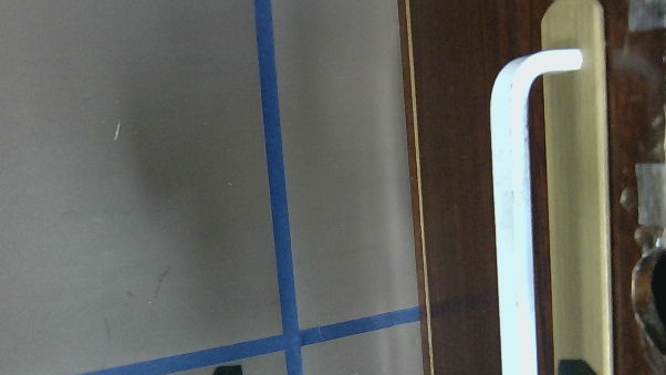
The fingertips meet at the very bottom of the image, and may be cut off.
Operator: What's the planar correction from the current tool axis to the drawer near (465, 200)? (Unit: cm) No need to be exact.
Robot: 5 cm to the right / 4 cm up
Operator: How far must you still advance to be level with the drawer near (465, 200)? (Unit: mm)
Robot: around 126 mm
